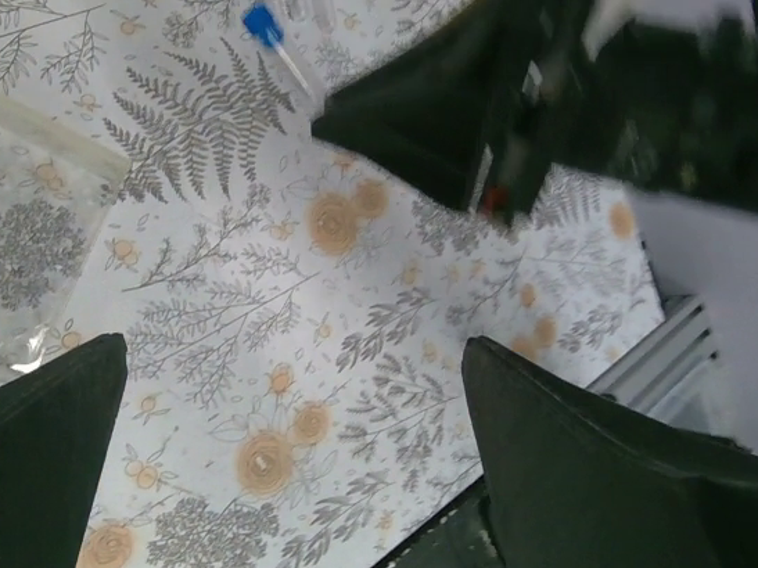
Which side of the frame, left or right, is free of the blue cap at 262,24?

right

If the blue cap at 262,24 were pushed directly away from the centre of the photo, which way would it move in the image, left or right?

left

